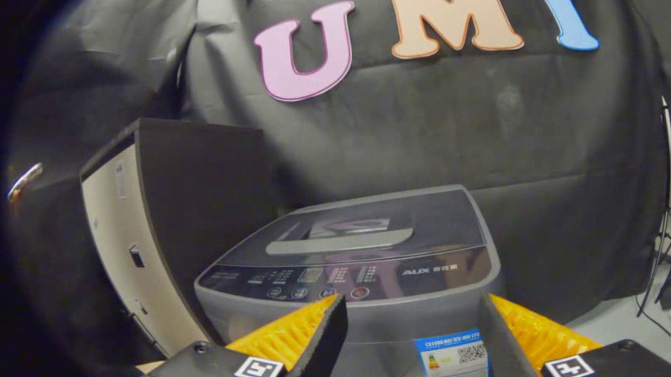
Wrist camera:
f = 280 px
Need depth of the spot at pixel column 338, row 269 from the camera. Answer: about 0.253 m
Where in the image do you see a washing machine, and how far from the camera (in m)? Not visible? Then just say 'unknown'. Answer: column 354, row 276, 0.233 m
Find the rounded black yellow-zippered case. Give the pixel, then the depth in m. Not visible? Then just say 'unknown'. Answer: unknown
